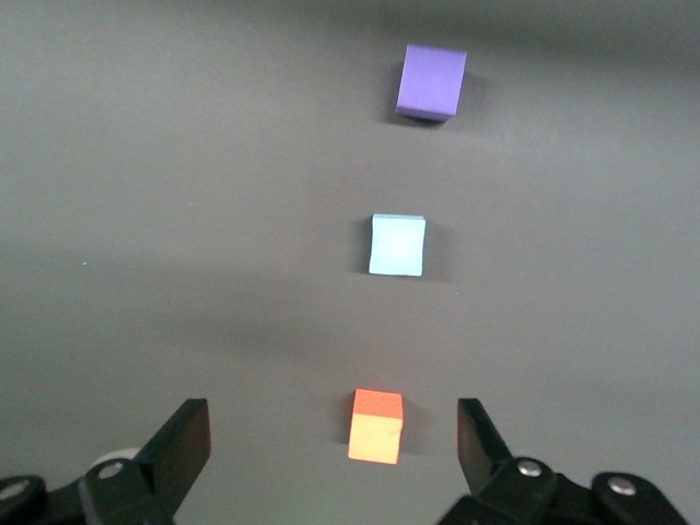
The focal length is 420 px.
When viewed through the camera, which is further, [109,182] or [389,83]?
[109,182]

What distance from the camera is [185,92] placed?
1.658 ft

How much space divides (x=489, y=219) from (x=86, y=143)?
1.668ft

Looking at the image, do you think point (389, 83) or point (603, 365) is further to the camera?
point (603, 365)

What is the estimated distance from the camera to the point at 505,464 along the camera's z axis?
111 millimetres

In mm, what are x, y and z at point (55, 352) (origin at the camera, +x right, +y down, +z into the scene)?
(-417, 124, 587)

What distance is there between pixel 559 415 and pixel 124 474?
57.4cm

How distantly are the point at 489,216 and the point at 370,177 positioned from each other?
15.1 cm

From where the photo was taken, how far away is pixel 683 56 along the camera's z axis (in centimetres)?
46.1

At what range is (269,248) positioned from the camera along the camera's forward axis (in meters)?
0.537

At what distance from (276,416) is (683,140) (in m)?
0.605

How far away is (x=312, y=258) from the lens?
535 mm

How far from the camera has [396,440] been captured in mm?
512

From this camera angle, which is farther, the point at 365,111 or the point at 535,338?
the point at 535,338

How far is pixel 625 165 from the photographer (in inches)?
19.17

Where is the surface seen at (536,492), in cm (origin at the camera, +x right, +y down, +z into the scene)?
(4.2, 5.2, 9.6)

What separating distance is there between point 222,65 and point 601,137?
0.448 metres

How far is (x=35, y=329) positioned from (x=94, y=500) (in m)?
0.619

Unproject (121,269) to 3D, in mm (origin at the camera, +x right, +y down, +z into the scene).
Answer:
(-305, 7, 556)

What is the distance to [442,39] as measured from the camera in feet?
1.557

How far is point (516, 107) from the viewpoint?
0.483 metres
